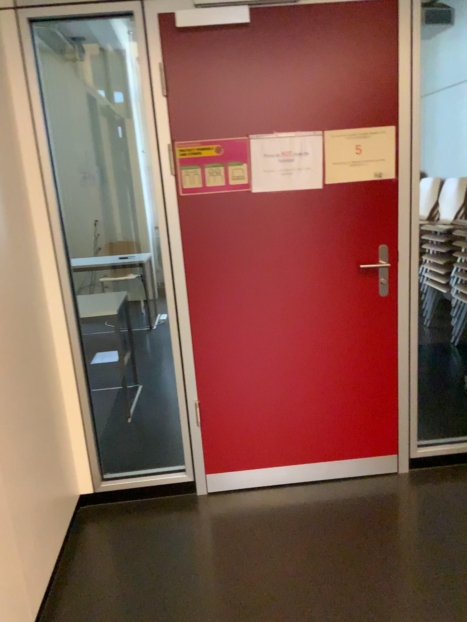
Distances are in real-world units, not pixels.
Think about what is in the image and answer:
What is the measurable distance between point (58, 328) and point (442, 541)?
70.9 inches

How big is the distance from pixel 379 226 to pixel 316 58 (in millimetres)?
731

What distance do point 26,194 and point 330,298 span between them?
1331 millimetres

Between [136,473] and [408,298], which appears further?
[136,473]

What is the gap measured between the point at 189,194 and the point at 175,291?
42 centimetres

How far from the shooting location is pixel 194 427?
7.82ft

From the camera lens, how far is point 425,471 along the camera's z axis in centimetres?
250

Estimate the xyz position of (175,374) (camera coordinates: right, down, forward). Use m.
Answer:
(-0.26, 0.31, 2.32)

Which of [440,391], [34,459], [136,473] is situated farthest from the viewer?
[440,391]

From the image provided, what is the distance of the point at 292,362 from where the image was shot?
92.6 inches

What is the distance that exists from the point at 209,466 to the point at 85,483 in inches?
22.9

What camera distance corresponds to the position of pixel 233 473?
2463 millimetres

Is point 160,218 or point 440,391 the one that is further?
point 440,391

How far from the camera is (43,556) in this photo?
6.26ft

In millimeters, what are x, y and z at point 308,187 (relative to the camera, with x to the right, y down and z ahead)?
(322, -494, 2176)

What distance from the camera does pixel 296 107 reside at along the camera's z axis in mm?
2094

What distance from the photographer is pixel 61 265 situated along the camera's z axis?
7.29 ft

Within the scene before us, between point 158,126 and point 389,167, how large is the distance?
3.18 ft

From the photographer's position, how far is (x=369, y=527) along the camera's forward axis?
2.14 meters

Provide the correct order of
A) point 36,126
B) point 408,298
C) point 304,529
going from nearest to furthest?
point 36,126, point 304,529, point 408,298

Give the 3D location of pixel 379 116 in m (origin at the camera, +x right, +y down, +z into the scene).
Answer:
(0.61, -0.77, 2.12)

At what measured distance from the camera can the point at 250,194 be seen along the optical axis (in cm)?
216
